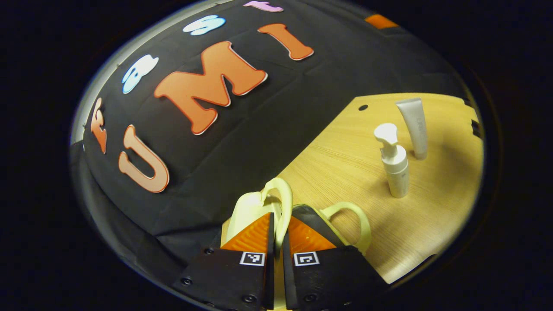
Prompt: Determine the distance from pixel (299, 63) to pixel (237, 165).
A) 57.1 cm
B) 30.2 cm
C) 16.0 cm
Response: A

Prompt: Out of pixel (237, 165) and pixel (324, 247), which is closer in?
A) pixel (324, 247)
B) pixel (237, 165)
Response: A

Prompt: Is the camera closer to pixel (319, 81) than to pixel (188, 117)?
A) Yes
B) No
Response: B

Prompt: Distance of pixel (218, 125) from the lens?
A) 24.3 cm
B) 46.9 cm
C) 90.8 cm
Response: B

Prompt: In this picture, how far from the camera is pixel (190, 202)?
A) 179.7 cm
B) 27.7 cm
C) 51.7 cm
D) 96.3 cm
Response: C

Prompt: How far does the camera sit from pixel (299, 63)?
A) 24.9 cm
B) 46.8 cm
C) 88.0 cm
Response: B

